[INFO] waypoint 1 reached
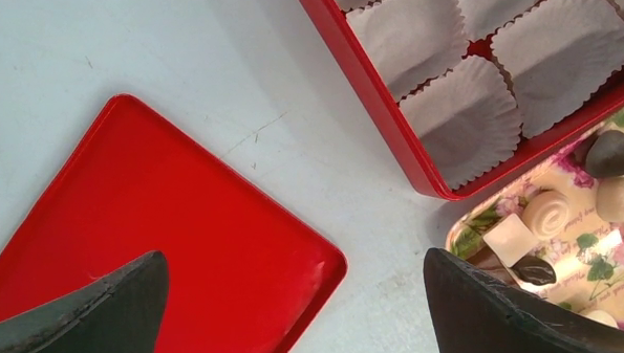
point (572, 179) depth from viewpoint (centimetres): 31.8
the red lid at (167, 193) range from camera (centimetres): 31.4
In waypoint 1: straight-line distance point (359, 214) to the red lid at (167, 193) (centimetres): 13.6
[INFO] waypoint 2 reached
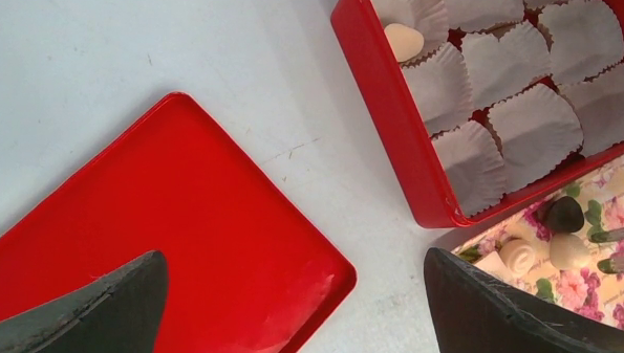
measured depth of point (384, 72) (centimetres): 32.8
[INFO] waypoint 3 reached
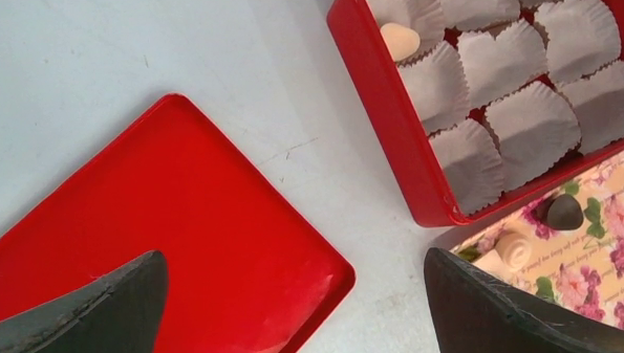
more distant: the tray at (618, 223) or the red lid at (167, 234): tray
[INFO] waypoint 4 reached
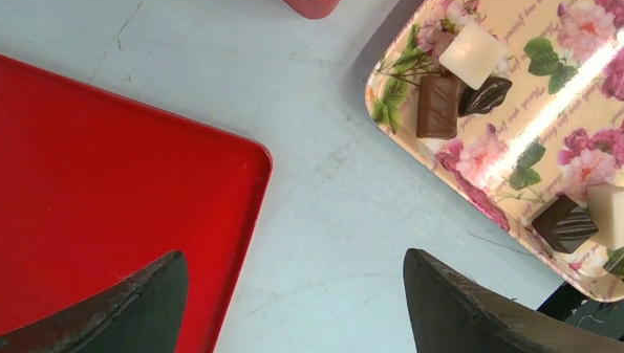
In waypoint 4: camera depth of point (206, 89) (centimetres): 26.6
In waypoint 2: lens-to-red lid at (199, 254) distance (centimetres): 32.7
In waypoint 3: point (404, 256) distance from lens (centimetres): 36.4
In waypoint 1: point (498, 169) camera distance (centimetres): 28.7
